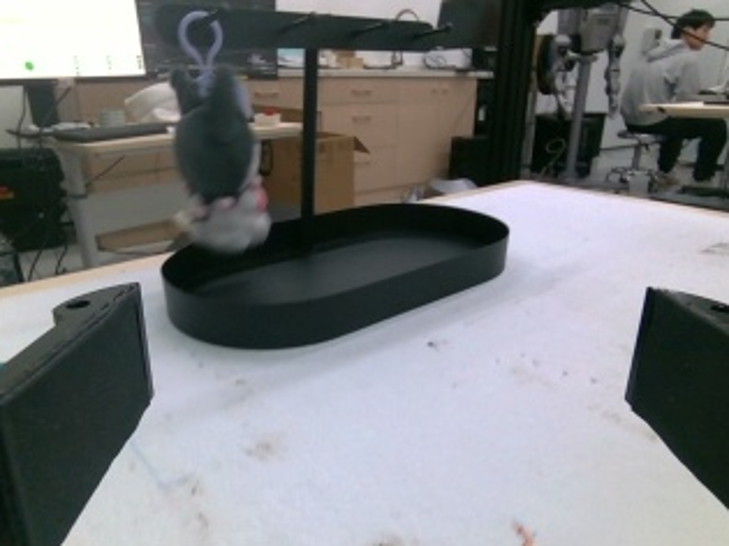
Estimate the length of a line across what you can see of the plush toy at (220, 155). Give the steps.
Actual size ≈ 12.7 cm
Endpoints: (219, 68), (222, 250)
Size in the image = √((222 - 219)² + (250 - 68)²) = 182 px
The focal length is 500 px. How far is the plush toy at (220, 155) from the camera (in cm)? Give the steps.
Distance = focal length × actual size / size in the image = 500 × 12.7 / 182 = 34.9 cm
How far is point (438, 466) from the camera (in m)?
0.207
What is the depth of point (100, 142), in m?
1.363
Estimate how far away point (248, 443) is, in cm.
22.1
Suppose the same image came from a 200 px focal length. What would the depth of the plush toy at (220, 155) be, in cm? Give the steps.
Distance = focal length × actual size / size in the image = 200 × 12.7 / 182 = 14.0 cm
